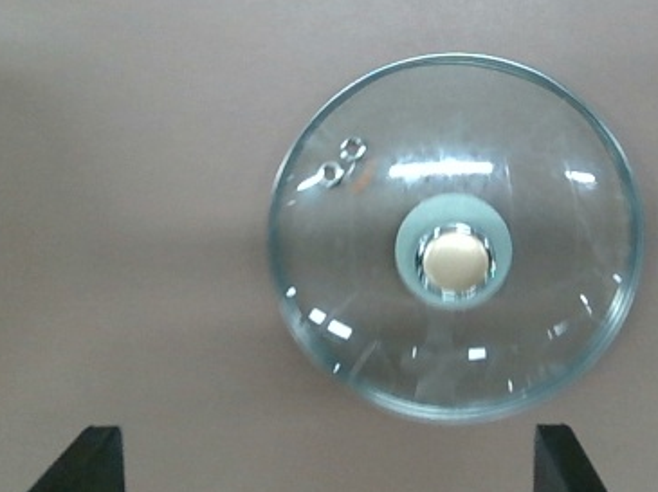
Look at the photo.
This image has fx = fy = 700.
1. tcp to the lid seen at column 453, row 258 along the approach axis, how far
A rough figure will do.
approx. 24 centimeters
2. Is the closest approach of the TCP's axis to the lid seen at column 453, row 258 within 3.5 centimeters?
nope
